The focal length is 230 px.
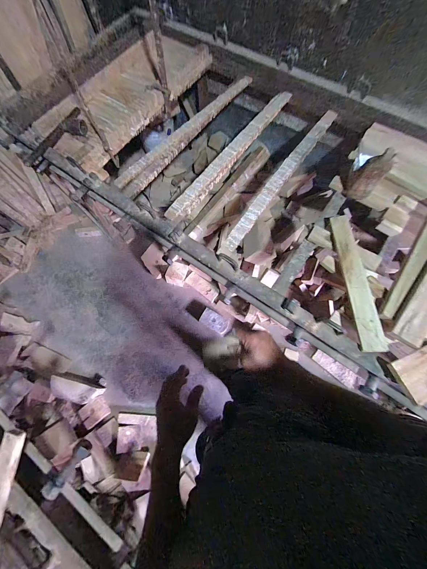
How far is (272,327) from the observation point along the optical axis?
1.442 m

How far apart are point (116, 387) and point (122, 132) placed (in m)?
1.387

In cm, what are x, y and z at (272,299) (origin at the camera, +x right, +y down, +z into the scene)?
(19.0, 4.8, 73.8)

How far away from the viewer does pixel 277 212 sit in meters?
1.547

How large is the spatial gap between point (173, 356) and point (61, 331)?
0.780 meters

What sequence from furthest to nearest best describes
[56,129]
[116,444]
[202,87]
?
[202,87] → [116,444] → [56,129]

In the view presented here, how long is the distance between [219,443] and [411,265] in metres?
0.743

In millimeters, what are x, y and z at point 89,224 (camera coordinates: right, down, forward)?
(-964, -463, 1789)

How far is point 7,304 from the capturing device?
1.608 m

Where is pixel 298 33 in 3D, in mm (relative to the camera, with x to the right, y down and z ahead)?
(370, -1088, 997)

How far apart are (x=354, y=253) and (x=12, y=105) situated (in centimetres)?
169.7

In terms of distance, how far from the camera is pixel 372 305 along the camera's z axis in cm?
68.3

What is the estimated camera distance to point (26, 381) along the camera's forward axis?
4.515 feet

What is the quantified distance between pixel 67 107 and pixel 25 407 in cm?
160.6

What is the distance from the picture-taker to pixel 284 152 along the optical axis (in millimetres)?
1445

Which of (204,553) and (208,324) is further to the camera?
(208,324)

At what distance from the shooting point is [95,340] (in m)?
1.510

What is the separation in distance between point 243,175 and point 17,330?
177.9 centimetres

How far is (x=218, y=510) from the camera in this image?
43.6cm

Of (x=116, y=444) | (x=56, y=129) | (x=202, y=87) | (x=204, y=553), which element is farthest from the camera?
(x=202, y=87)

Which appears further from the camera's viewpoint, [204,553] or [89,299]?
[89,299]

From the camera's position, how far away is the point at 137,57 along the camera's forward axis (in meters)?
1.227
